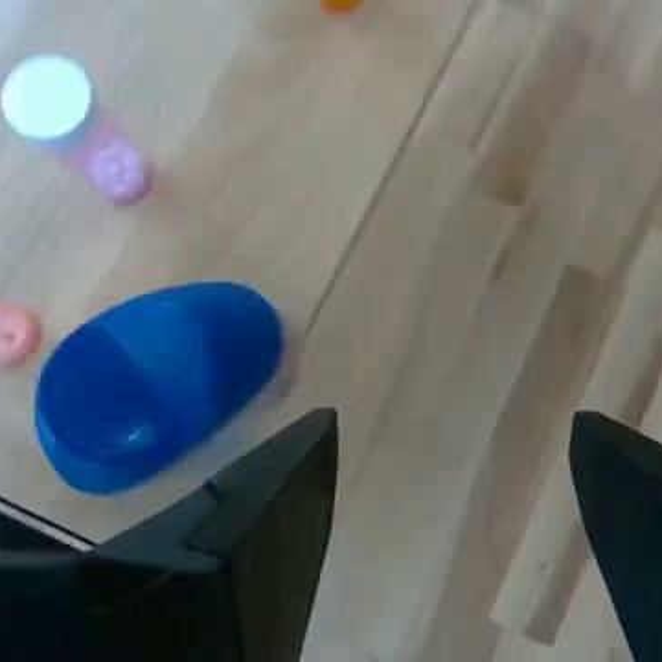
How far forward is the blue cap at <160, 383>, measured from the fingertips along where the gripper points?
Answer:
3.8 cm
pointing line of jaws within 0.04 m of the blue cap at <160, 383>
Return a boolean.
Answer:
false
